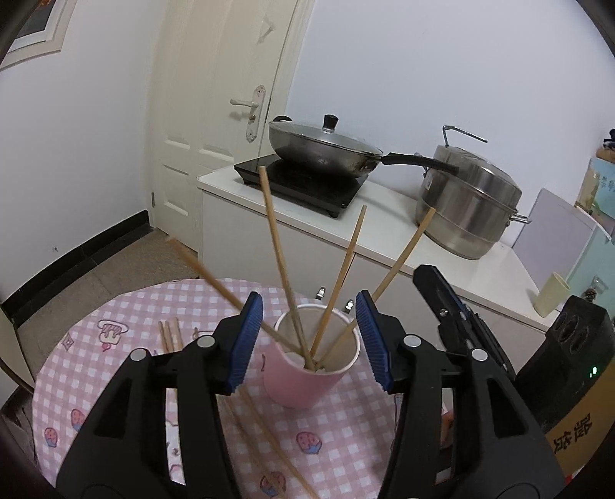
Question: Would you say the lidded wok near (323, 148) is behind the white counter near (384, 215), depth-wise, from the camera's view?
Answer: No.

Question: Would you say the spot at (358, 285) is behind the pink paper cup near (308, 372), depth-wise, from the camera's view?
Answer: Yes.

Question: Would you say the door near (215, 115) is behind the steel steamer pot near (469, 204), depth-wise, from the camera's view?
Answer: Yes.

